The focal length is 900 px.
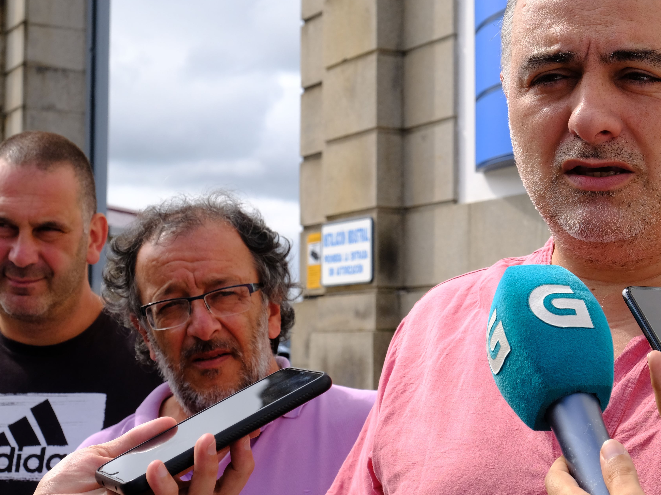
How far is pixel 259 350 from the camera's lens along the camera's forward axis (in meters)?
2.73

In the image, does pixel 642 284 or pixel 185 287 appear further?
pixel 185 287

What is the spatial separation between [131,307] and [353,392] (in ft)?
2.51

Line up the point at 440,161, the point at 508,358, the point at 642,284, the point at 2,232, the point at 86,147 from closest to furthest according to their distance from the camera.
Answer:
1. the point at 508,358
2. the point at 642,284
3. the point at 2,232
4. the point at 440,161
5. the point at 86,147

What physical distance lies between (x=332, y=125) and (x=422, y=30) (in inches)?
40.3

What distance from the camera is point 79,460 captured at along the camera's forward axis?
6.41ft

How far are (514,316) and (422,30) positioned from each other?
499 centimetres

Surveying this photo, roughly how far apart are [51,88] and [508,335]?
968 centimetres

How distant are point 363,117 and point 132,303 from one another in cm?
370

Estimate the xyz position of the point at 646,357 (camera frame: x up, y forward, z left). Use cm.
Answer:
(-18, 140, -50)

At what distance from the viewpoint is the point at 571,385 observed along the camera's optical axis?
1152 millimetres

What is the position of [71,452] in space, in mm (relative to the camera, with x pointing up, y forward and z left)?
(-636, 2853, 800)

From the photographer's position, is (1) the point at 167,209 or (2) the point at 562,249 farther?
(1) the point at 167,209

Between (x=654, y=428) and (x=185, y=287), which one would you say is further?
(x=185, y=287)

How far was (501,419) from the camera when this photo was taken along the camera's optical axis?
4.93ft

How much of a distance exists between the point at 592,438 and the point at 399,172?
16.9ft

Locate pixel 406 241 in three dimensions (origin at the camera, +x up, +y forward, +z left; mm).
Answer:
(43, 6135, -521)

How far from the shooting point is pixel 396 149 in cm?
617

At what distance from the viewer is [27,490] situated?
9.74 feet

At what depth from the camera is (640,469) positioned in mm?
1314

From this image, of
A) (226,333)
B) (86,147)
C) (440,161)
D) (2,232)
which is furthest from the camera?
(86,147)

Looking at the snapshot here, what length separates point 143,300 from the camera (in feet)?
9.06

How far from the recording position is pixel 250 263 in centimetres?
280
